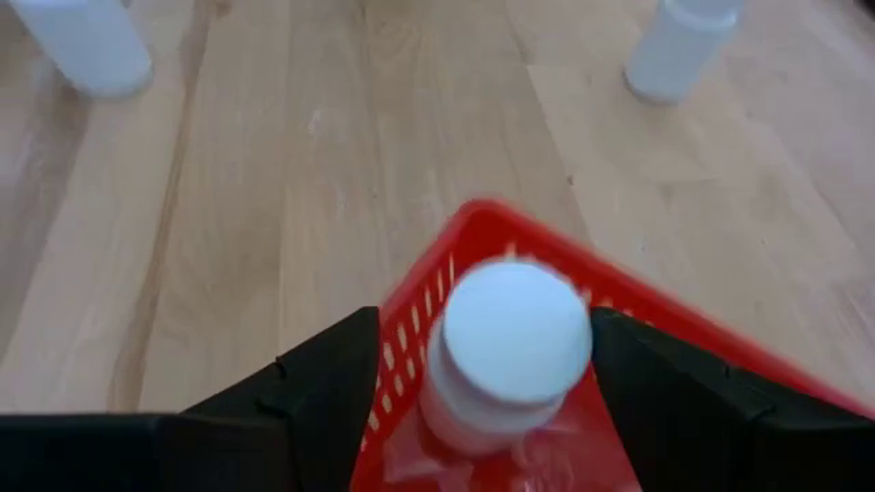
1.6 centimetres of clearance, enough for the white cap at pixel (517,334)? no
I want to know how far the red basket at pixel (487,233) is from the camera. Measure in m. 0.143
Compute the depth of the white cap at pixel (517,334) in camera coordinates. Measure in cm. 10.1
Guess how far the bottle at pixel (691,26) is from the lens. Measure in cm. 22.6
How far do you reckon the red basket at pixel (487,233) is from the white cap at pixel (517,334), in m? 0.048
